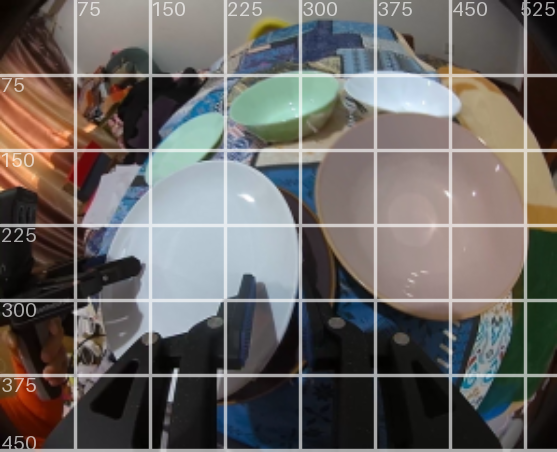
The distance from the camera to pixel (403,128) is 13.8 centimeters.
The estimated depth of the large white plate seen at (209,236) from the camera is 16.4 centimeters.
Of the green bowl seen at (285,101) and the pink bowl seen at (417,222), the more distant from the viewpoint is the green bowl.
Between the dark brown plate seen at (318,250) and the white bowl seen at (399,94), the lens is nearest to the dark brown plate.
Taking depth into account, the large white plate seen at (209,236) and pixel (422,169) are 18.4 centimeters apart.
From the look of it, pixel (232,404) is 10.6 centimeters from the camera.
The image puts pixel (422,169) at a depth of 14.3 centimeters.
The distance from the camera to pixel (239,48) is 60.3 centimeters.
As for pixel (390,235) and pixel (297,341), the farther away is pixel (390,235).
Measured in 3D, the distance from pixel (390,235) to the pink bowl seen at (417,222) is 2.8 centimeters.
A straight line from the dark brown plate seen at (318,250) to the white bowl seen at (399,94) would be 25.3 centimeters long.
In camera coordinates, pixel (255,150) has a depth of 25.2 centimeters.
